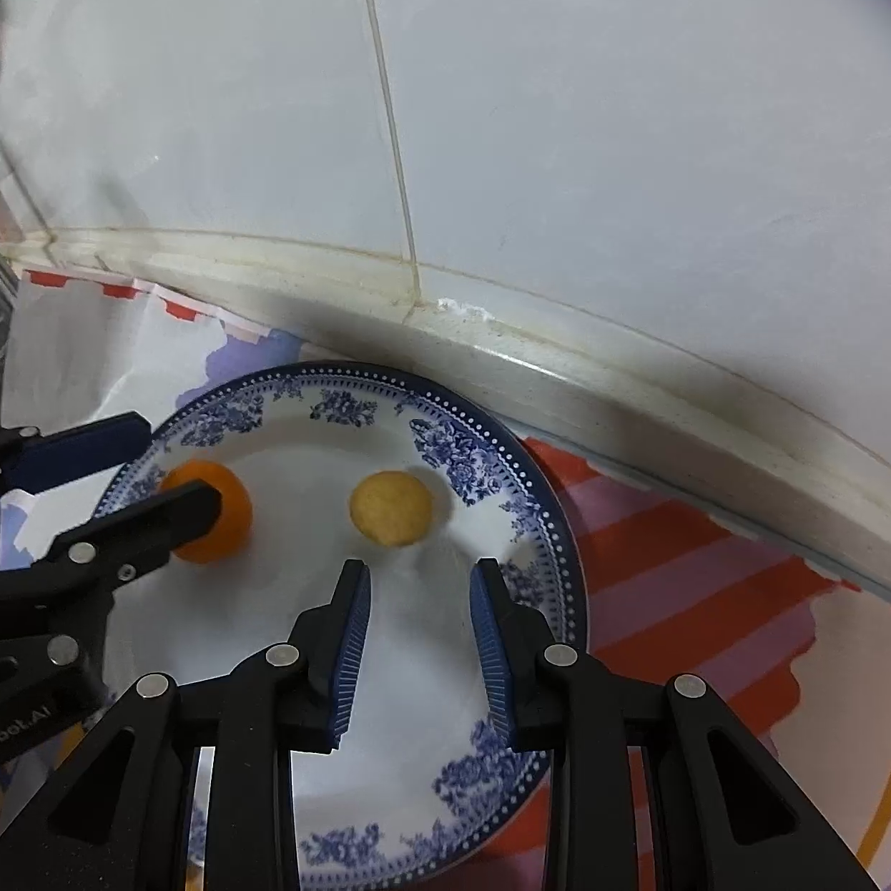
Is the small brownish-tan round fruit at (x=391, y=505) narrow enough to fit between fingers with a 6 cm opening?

yes

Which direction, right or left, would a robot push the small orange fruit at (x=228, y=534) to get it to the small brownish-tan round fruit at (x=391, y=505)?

right

